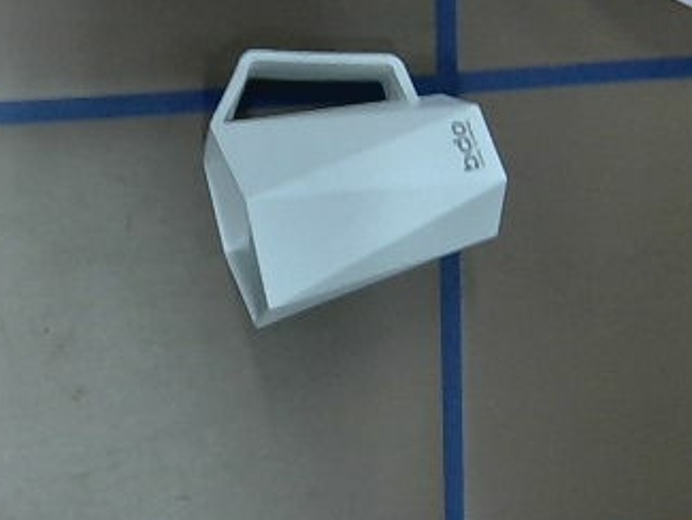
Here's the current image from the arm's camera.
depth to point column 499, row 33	442 mm.
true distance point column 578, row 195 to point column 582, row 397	100 mm.
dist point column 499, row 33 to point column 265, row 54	112 mm.
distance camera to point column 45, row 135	401 mm.
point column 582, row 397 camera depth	495 mm.
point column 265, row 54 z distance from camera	398 mm.
